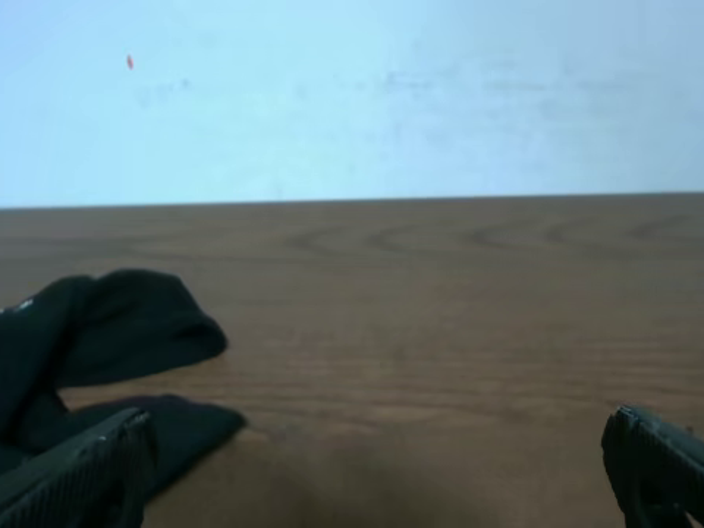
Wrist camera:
- the surface at (166, 456) to the surface at (97, 159) straight line (cm): 42.2
- the surface at (78, 129) to the surface at (631, 402) straight line (cm): 61.3
- the surface at (452, 241) to the surface at (396, 225) straight line (cm): 7.1
